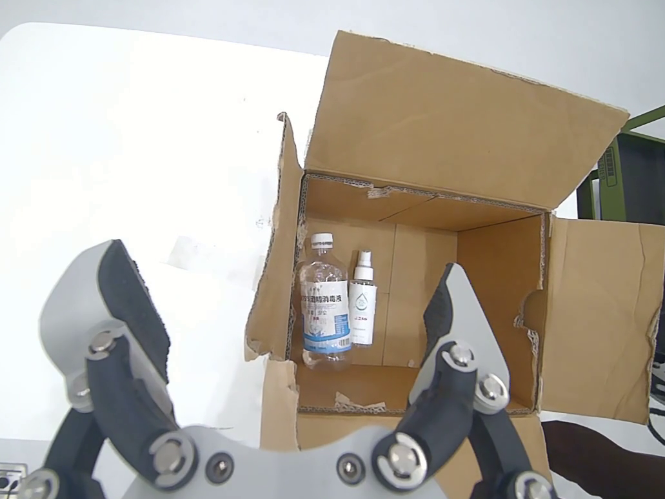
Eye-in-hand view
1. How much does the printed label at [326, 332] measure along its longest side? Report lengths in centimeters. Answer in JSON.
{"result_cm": 8.9}
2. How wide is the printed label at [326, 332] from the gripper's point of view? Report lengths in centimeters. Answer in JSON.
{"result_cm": 5.8}
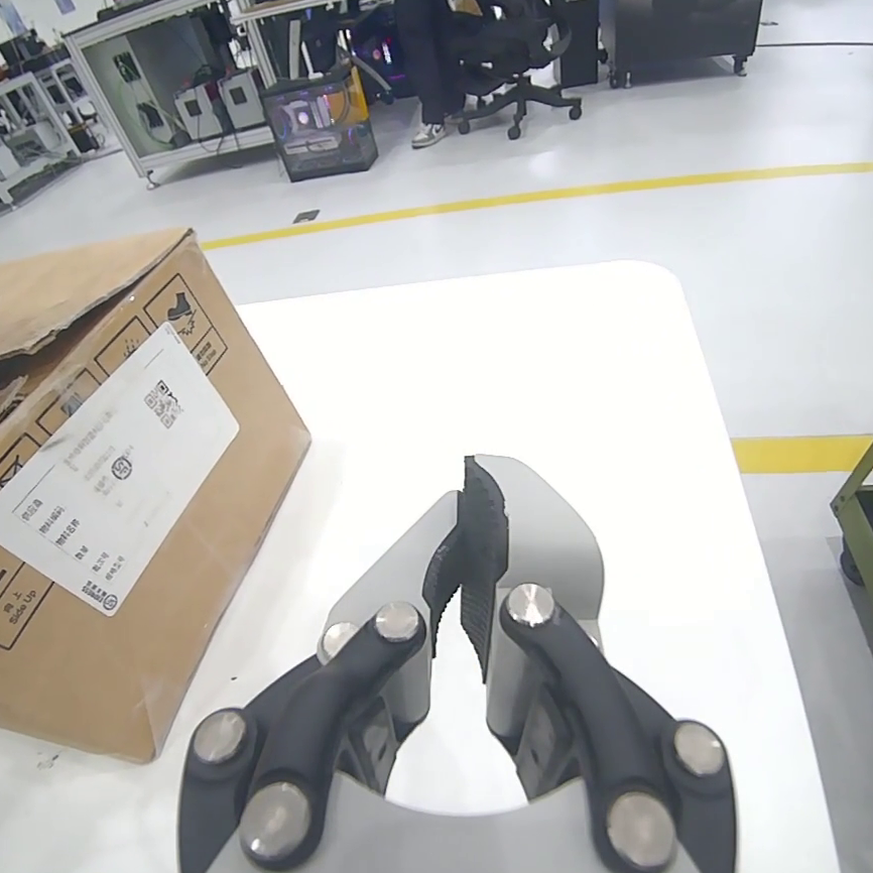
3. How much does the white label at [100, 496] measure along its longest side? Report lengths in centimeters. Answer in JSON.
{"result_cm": 12.1}
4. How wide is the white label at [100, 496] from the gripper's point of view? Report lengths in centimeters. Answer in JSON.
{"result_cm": 6.8}
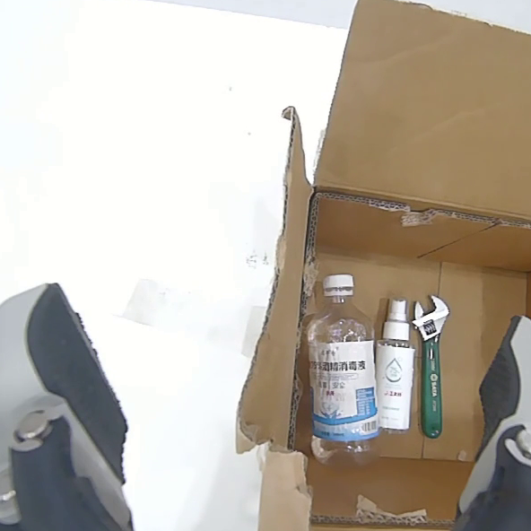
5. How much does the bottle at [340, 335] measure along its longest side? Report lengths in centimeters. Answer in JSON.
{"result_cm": 17.9}
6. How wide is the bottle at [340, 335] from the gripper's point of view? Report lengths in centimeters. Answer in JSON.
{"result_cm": 6.0}
